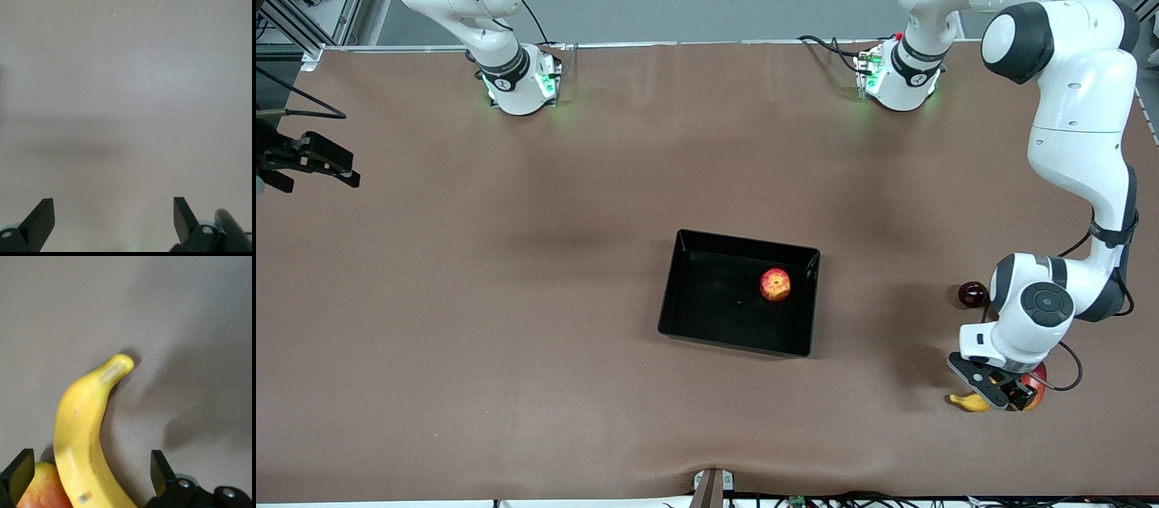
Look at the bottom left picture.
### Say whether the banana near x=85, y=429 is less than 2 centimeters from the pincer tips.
No

